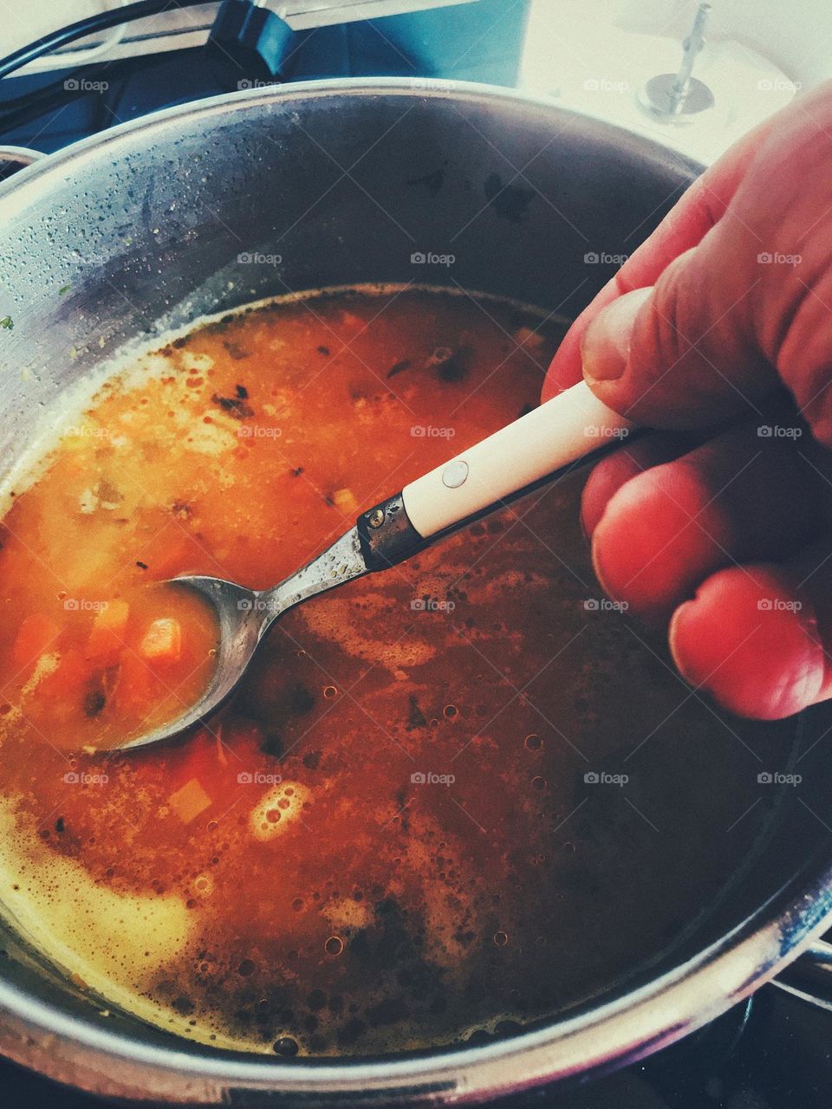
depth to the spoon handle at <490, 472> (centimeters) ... 21
